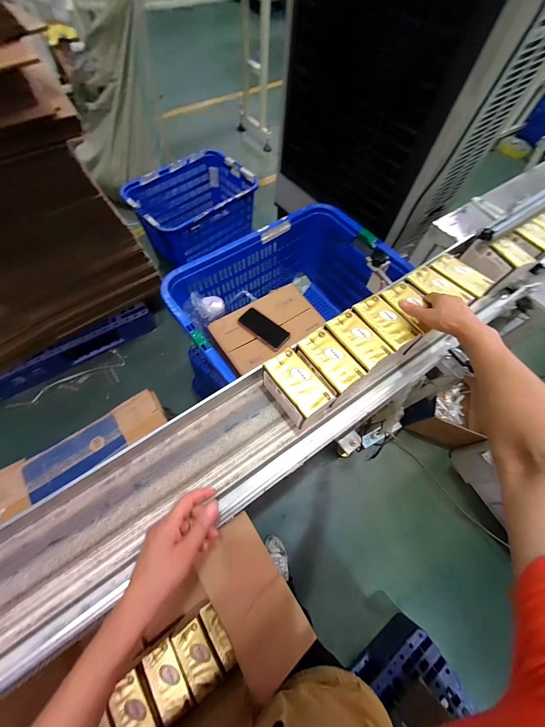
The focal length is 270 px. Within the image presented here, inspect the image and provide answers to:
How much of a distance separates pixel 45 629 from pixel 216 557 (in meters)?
0.238

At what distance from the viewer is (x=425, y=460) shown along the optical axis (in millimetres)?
1289

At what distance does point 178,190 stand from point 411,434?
206.7 cm

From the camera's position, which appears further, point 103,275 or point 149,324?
point 149,324

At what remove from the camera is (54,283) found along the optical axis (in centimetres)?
116.5

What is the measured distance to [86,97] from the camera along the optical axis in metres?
1.799

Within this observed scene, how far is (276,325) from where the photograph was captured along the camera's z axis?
2.779 ft

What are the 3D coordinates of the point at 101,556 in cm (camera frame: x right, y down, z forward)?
(-25.8, 29.1, 40.7)

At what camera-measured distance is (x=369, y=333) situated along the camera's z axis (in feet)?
1.619

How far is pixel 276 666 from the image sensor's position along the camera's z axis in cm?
42.2

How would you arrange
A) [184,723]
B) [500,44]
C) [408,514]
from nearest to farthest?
1. [184,723]
2. [500,44]
3. [408,514]

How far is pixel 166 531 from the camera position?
11.91 inches

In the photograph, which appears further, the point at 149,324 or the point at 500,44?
the point at 149,324

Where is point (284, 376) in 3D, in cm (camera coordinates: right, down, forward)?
(2.0, 2.2, 45.1)

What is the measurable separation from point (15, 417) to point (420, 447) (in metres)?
2.007

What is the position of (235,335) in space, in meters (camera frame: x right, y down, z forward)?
(-0.115, -0.088, 0.833)

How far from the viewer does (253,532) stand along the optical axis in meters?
0.523

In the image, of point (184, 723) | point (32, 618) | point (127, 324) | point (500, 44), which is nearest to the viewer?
point (32, 618)

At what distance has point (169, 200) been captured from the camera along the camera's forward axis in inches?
72.01

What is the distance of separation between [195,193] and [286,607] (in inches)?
88.96

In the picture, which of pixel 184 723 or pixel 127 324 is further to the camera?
pixel 127 324

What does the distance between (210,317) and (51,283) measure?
0.824 metres

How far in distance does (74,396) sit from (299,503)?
1.247 metres
